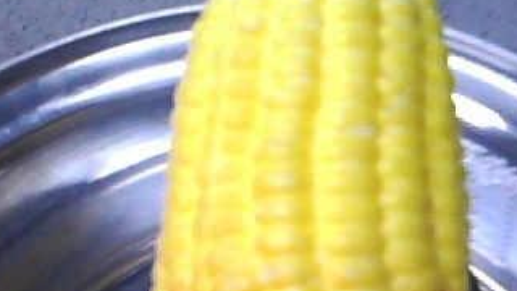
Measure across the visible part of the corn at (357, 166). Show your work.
Physical span ≈ 3.4 cm
Opposite edges: (171, 168), (461, 165)
Span in the image = √((461 − 171)² + (168 − 165)²) = 290 px
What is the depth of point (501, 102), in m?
0.183
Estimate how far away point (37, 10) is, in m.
0.411
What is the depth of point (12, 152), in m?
0.200
